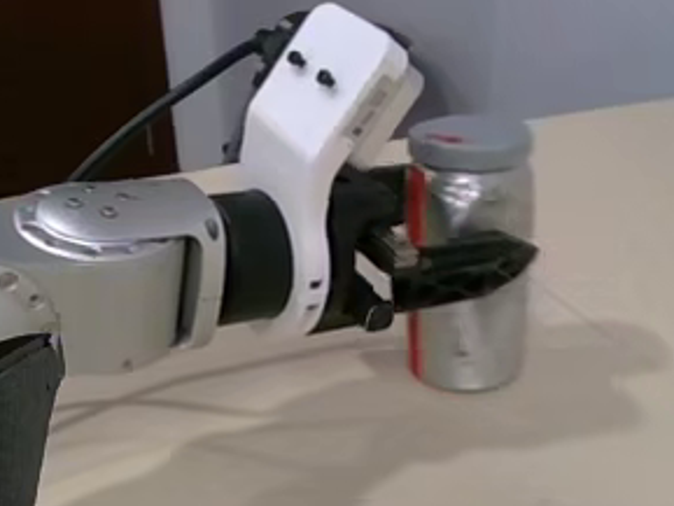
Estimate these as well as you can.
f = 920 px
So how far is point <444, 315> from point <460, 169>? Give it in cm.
5.8cm.
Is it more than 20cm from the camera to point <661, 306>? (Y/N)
Y.
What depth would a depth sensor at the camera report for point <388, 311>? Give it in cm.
32.1cm.
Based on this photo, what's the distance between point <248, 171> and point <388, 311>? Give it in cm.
7.0cm.
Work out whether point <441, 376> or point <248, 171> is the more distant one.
Point <441, 376>.
